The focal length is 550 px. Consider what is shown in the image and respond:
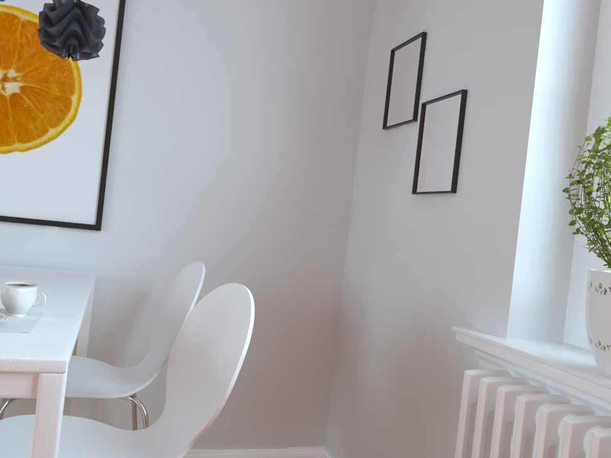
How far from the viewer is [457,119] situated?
1754mm

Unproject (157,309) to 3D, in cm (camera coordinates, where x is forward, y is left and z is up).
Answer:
(212, 57, -31)

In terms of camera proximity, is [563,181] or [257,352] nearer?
[563,181]

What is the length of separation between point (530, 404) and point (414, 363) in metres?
0.68

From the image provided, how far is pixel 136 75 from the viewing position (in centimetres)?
217

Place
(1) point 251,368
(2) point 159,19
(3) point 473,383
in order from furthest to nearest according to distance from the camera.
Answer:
1. (1) point 251,368
2. (2) point 159,19
3. (3) point 473,383

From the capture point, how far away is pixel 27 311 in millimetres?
1212

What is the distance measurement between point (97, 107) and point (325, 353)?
1.41 m

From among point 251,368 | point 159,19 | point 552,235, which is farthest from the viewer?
point 251,368

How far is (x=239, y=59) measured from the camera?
2302 mm

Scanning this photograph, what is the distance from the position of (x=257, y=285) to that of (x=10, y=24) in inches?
54.4

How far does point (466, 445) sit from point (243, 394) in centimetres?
121

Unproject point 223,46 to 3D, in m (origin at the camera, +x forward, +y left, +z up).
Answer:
(2.28, 0.34, 0.75)

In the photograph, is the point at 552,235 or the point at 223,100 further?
the point at 223,100

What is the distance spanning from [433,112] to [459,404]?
945mm

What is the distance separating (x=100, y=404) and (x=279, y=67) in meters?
1.56

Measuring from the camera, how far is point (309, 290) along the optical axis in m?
2.44

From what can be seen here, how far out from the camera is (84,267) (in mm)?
2140

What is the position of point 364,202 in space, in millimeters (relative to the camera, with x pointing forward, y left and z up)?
(2359, -251, 111)

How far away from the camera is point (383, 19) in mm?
2368

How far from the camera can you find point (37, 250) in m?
2.08

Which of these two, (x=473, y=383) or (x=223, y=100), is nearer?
(x=473, y=383)

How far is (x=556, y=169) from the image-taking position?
1.49m
